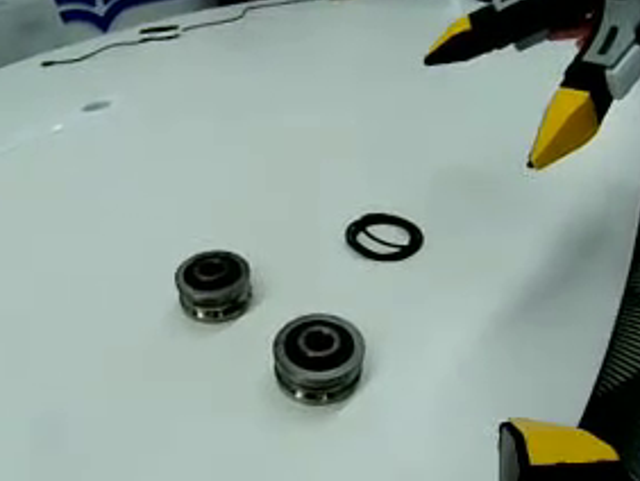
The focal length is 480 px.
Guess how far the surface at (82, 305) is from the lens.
Estimated at 25.8 cm.
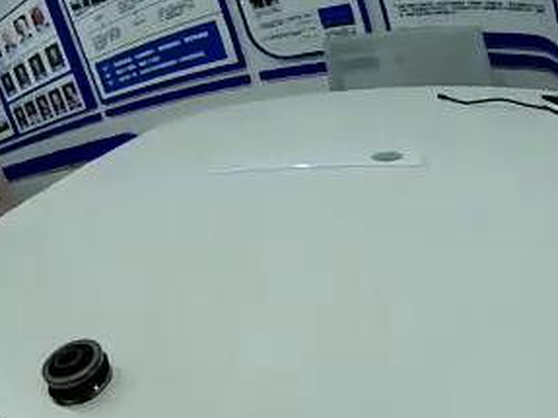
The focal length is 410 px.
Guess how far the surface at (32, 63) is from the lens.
Estimated at 272.0 cm.
